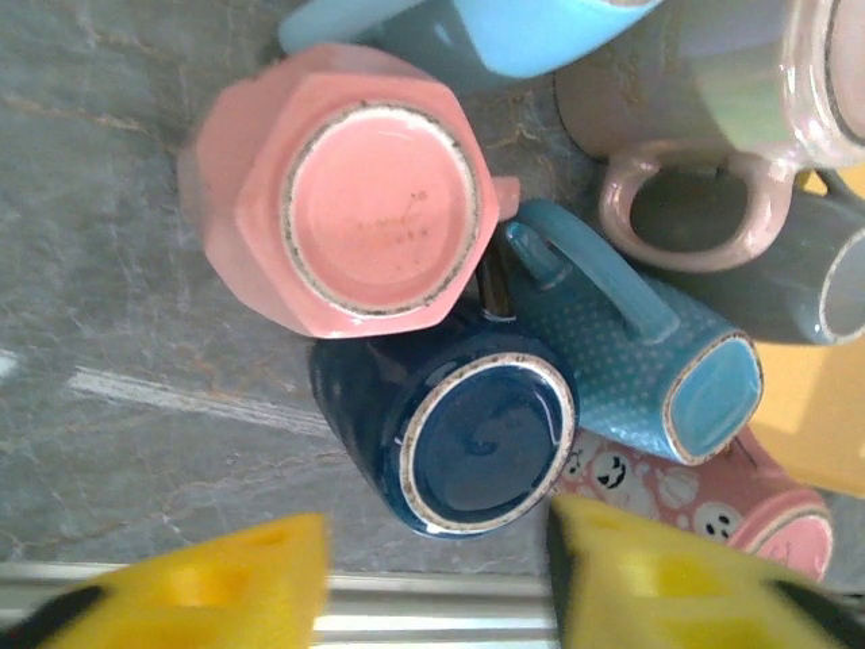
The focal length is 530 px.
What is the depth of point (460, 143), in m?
0.120
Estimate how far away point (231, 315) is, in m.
0.220
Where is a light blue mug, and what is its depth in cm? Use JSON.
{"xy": [668, 372], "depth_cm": 19.0}
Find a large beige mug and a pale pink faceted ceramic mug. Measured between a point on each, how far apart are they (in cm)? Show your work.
Large beige mug: pixel (744, 87), depth: about 16.9 cm
Pale pink faceted ceramic mug: pixel (343, 202), depth: about 11.4 cm
Offset across the image: about 13.0 cm
Depth offset = 16.9 - 11.4 = 5.5 cm
Straight-line distance = sqrt(offset across the image^2 + depth offset^2) = sqrt(13.0^2 + 5.5^2) = 14.1 cm
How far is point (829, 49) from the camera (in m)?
0.152
